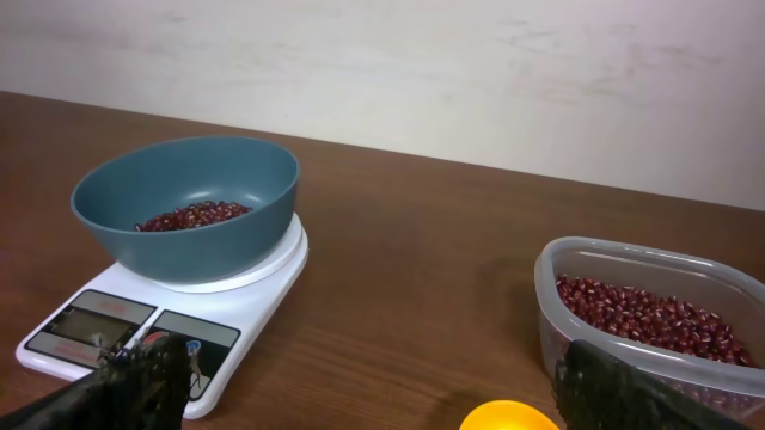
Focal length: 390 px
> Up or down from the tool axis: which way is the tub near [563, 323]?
down
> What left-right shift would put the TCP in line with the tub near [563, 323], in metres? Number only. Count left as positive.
-0.114
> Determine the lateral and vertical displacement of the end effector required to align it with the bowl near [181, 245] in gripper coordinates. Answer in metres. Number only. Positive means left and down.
[0.133, 0.055]
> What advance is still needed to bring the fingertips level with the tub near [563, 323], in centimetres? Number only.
12.0
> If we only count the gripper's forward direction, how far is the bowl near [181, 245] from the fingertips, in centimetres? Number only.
15.2
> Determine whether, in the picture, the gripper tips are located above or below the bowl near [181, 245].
below
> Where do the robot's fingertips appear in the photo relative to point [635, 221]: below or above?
below
